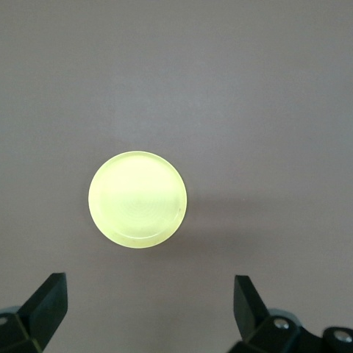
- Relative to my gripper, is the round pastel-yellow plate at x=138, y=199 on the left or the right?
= left
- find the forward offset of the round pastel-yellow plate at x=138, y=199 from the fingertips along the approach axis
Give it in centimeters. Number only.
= 38.8
